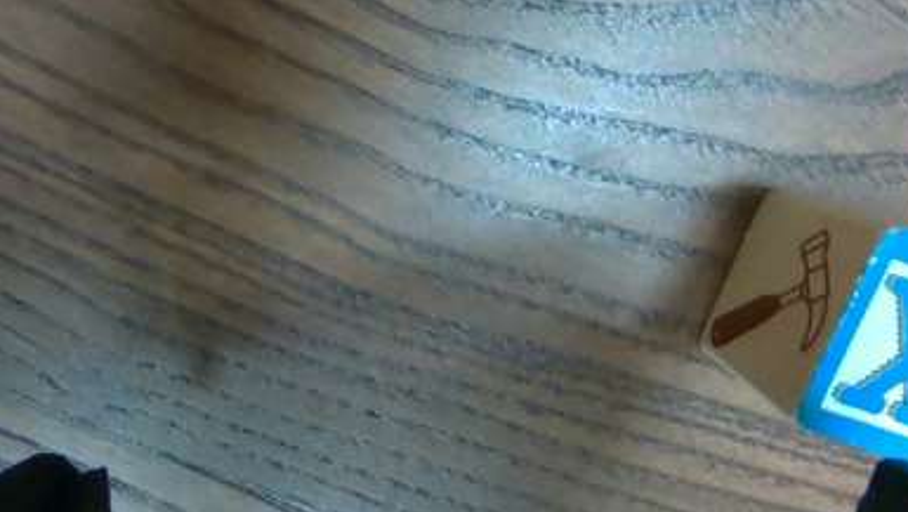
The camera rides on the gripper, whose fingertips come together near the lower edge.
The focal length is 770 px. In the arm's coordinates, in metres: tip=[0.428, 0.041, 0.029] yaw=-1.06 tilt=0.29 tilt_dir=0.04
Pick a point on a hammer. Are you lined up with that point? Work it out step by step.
Hammer: pixel (746, 319)
Going straight down, the gripper lands at: (418, 387)
Offset right in the picture ≈ 0.053 m
Offset up in the picture ≈ 0.014 m
Picture right, in the arm's axes = (cos(yaw), sin(yaw)) = (cos(-1.06), sin(-1.06)) = (0.489, -0.872)
Picture up, in the arm's axes = (-sin(yaw), cos(yaw)) = (0.872, 0.489)
Move = offset right × picture right + offset up × picture up = 0.053 × (0.489, -0.872) + 0.014 × (0.872, 0.489) = (0.038, -0.039) m
New position = tip + move = (0.428, 0.041) + (0.038, -0.039) = (0.466, 0.002) m
Distance to move = √(0.038² + (-0.039)²) = 0.054 m
Lined up (within 0.02 m)? 0.054 ≥ 0.02, so no
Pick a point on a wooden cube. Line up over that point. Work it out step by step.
Wooden cube: pixel (871, 322)
Going straight down, the gripper lands at: (418, 387)
Offset right in the picture ≈ 0.059 m
Offset up in the picture ≈ 0.020 m
Picture right, in the arm's axes = (cos(yaw), sin(yaw)) = (cos(-1.06), sin(-1.06)) = (0.489, -0.872)
Picture up, in the arm's axes = (-sin(yaw), cos(yaw)) = (0.872, 0.489)
Move = offset right × picture right + offset up × picture up = 0.059 × (0.489, -0.872) + 0.020 × (0.872, 0.489) = (0.046, -0.042) m
New position = tip + move = (0.428, 0.041) + (0.046, -0.042) = (0.474, -0.001) m
Distance to move = √(0.046² + (-0.042)²) = 0.062 m
Lined up before moving (within 0.02 m)? 0.062 ≥ 0.02, so no
